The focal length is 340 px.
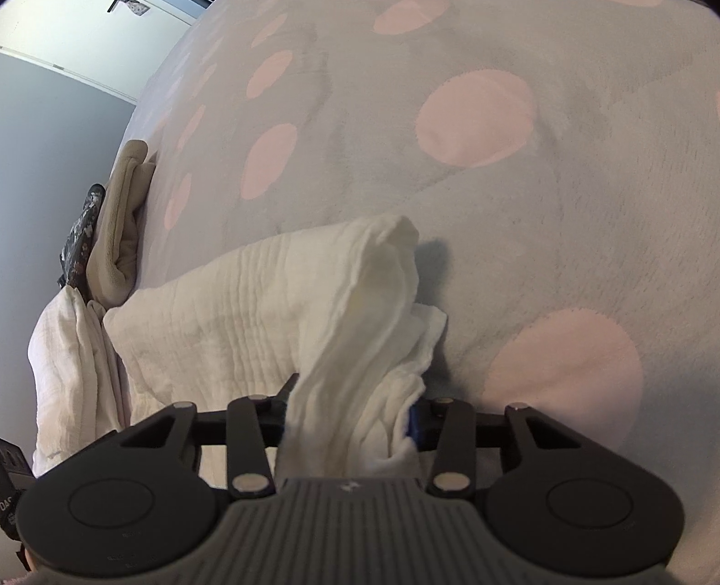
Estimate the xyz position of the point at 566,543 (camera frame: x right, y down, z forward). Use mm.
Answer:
(33, 40, 35)

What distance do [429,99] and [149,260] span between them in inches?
14.81

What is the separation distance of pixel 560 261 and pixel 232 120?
1.137 ft

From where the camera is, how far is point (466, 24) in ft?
0.562

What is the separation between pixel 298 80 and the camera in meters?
0.264

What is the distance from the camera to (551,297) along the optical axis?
122 mm

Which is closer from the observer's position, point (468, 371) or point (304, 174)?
point (468, 371)

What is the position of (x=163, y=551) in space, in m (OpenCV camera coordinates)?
(-0.029, 0.039, 0.033)

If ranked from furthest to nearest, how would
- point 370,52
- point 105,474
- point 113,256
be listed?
point 113,256 > point 370,52 > point 105,474

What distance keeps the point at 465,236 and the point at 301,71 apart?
9.37 inches

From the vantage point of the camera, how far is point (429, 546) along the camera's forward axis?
4.0 cm

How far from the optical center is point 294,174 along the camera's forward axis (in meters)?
0.231

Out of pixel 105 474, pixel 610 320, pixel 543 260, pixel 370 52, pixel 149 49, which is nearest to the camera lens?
pixel 105 474

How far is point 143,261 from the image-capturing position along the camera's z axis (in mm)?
388

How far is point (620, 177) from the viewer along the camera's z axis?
4.30 inches

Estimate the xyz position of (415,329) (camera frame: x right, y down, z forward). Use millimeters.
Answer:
(20, 14, 125)

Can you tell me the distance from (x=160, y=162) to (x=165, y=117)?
187 mm

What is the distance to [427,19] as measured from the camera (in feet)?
0.632

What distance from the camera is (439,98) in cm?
17.2

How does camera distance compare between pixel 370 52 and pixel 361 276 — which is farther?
pixel 370 52

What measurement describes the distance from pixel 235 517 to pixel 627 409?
0.133 metres

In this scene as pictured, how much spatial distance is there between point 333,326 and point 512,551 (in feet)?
0.286

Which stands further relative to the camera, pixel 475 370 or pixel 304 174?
pixel 304 174
